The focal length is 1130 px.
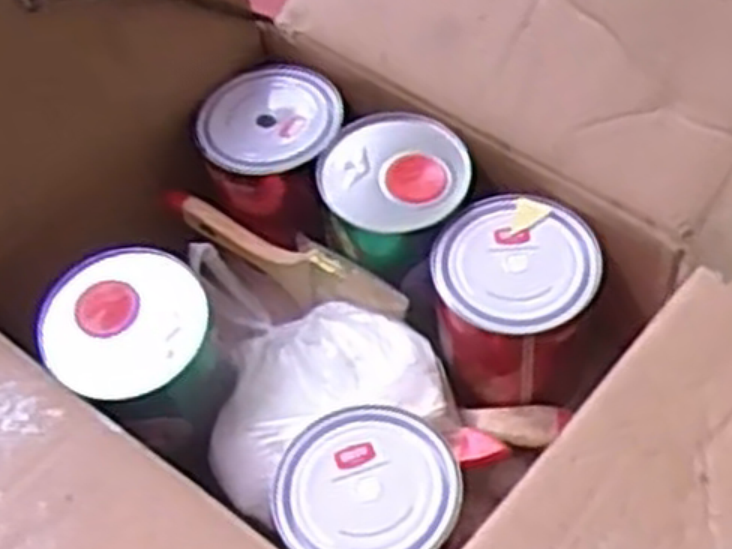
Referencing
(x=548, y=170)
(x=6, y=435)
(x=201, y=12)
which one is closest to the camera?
(x=6, y=435)

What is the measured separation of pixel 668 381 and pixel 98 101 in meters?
0.414

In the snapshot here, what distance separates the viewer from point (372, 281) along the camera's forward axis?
76.6 centimetres

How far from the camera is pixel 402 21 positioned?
0.809 meters

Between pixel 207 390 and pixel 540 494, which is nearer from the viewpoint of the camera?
pixel 540 494

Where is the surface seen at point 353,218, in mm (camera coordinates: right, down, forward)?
(-8, -36, 732)

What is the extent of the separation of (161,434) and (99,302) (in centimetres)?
8.9

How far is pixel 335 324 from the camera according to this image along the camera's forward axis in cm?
76.9

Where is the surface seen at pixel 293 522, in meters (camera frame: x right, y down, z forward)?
(-0.040, 0.137, 0.628)

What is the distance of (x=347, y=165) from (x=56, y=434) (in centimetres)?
25.4

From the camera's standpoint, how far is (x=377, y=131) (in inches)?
30.49

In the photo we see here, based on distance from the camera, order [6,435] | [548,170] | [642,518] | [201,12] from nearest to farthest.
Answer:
[642,518] < [6,435] < [548,170] < [201,12]

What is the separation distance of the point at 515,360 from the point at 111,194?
0.299 m

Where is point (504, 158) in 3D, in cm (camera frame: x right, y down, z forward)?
(9.0, -7.6, 73.6)

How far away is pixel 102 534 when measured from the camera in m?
0.602

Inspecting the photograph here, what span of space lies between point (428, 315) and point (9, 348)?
0.873 ft

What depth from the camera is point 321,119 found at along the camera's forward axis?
2.685 ft

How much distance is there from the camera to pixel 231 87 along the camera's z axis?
821mm

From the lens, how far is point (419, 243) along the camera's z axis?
73.8 centimetres

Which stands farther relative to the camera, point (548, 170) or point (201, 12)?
point (201, 12)

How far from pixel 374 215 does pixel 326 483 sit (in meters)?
0.189

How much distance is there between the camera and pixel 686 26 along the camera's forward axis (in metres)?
0.681

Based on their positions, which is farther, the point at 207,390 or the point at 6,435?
the point at 207,390
